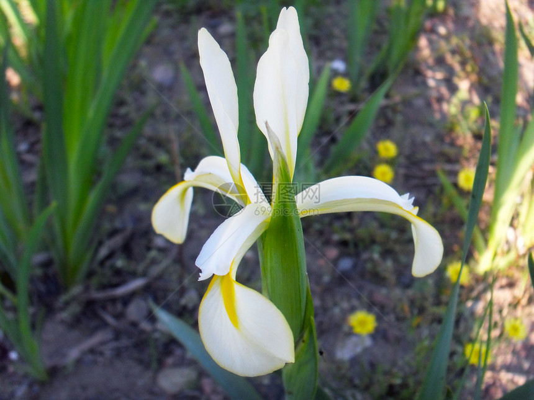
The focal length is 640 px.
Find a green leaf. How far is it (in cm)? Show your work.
Position in the image: (284, 247)
Opposite edges: (267, 126), (295, 338)
Apparent size = √((295 - 267)² + (338 - 126)²) = 214 px
Physical size ≈ 7.6 cm
Depth = focal length · physical size / apparent size = 640 · 7.6 / 214 = 22.7 cm
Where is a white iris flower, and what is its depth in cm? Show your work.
Position in the image: (219, 258)
Opposite edges: (254, 374), (284, 10)
Apparent size = √((284 - 254)² + (374 - 10)²) = 365 px
Physical size ≈ 12.4 cm
Depth = focal length · physical size / apparent size = 640 · 12.4 / 365 = 21.7 cm
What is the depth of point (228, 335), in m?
0.202
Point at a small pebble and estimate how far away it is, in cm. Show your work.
Position in the image: (352, 346)
Opposite edges: (335, 356), (370, 337)
Apparent size = √((370 - 335)² + (356 - 337)²) = 40 px
Physical size ≈ 2.3 cm
Depth = focal length · physical size / apparent size = 640 · 2.3 / 40 = 36.8 cm
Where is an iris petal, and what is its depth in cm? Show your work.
Position in the image: (283, 85)
Opposite edges: (285, 9), (292, 174)
Apparent size = √((292 - 285)² + (174 - 9)²) = 165 px
Physical size ≈ 5.6 cm
Depth = focal length · physical size / apparent size = 640 · 5.6 / 165 = 21.7 cm
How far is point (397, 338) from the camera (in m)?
0.378
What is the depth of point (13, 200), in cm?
37.3
